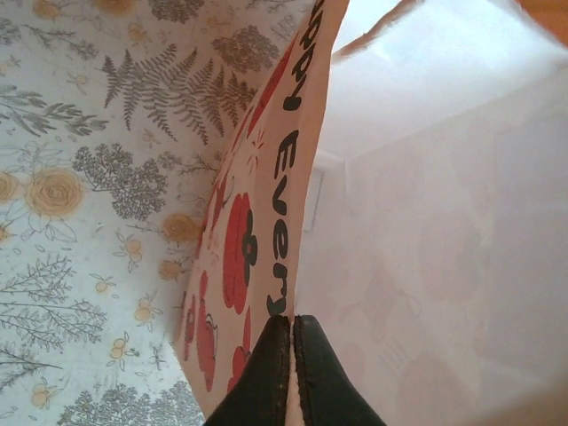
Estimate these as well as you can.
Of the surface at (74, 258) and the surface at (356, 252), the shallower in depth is the surface at (356, 252).
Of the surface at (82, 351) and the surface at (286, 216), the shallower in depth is the surface at (286, 216).
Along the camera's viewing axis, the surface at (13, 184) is 0.279 m out.
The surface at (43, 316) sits 0.278 m from the camera.
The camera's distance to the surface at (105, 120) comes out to 0.312 m.
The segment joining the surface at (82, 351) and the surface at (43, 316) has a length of 0.042 m.
